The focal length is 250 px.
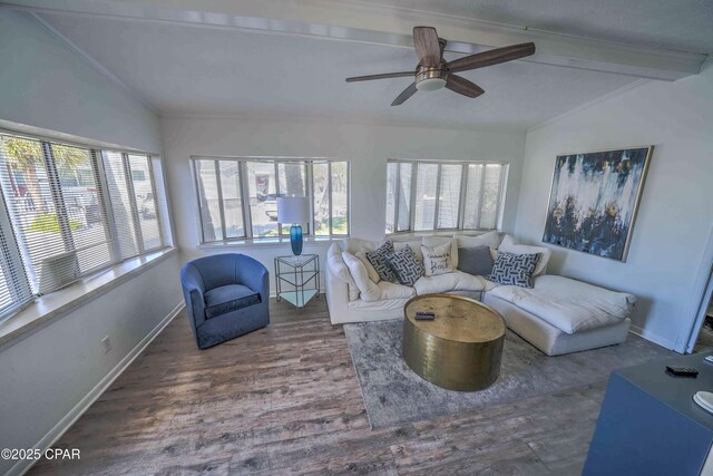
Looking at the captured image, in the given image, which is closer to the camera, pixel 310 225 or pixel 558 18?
pixel 558 18

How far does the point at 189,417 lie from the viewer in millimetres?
1737

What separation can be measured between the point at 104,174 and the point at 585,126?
213 inches

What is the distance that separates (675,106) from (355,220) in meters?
3.56

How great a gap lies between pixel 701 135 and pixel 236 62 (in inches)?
167

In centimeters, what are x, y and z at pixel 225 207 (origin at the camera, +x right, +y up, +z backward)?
(-183, 42, -347)

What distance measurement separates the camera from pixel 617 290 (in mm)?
2883

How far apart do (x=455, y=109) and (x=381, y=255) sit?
2.11m

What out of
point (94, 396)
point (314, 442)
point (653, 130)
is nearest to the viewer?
point (314, 442)

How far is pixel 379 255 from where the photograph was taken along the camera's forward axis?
127 inches

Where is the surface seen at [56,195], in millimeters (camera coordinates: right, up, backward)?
(-2289, 323, -1890)

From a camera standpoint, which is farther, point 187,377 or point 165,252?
point 165,252

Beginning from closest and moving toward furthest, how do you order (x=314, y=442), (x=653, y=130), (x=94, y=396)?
(x=314, y=442) → (x=94, y=396) → (x=653, y=130)

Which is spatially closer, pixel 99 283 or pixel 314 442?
pixel 314 442

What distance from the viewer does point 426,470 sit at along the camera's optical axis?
1.42 metres

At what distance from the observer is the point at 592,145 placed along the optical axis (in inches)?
123

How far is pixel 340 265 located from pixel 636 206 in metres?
3.28

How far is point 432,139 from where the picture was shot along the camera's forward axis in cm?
382

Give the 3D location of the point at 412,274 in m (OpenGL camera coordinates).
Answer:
(0.71, -0.46, -3.12)

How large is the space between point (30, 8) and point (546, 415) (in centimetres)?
407

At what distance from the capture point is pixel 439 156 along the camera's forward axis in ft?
12.8

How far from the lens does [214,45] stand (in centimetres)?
191

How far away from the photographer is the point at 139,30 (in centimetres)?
173
